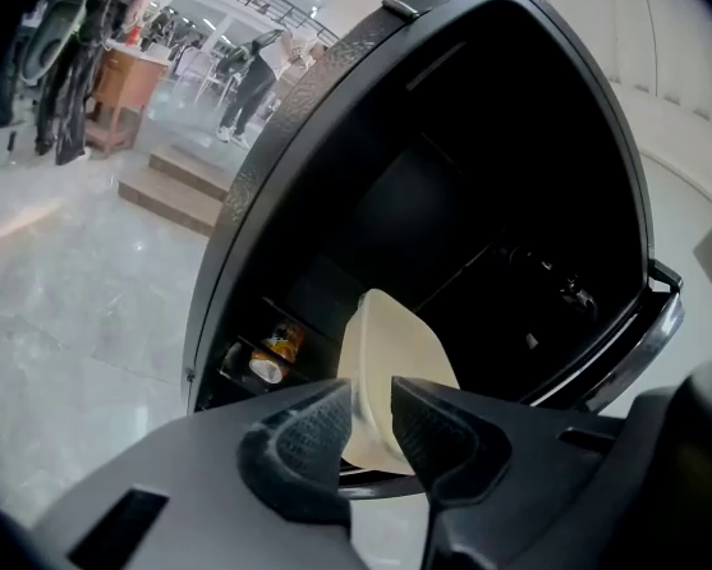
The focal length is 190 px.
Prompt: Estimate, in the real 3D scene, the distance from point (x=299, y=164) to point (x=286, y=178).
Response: 1.1 centimeters

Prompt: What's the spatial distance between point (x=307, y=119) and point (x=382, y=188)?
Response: 33.6 centimeters

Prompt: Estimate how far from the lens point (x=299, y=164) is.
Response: 10.1 centimeters

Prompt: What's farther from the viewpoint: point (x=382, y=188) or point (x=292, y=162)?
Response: point (x=382, y=188)

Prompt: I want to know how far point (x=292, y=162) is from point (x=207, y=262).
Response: 10.4 centimeters

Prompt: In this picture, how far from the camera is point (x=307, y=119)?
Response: 8.8 centimeters

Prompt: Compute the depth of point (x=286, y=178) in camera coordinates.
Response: 10.5 centimeters

